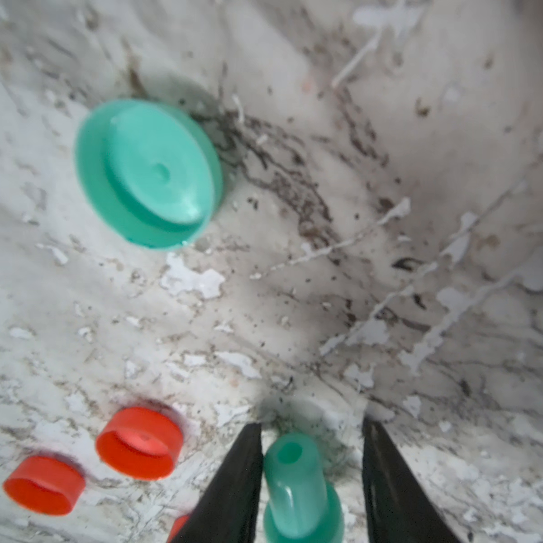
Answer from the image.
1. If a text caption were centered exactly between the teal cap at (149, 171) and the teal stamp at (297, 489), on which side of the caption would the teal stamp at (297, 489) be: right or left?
Right.
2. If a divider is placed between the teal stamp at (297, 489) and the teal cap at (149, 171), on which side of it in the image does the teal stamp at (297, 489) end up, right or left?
Right.
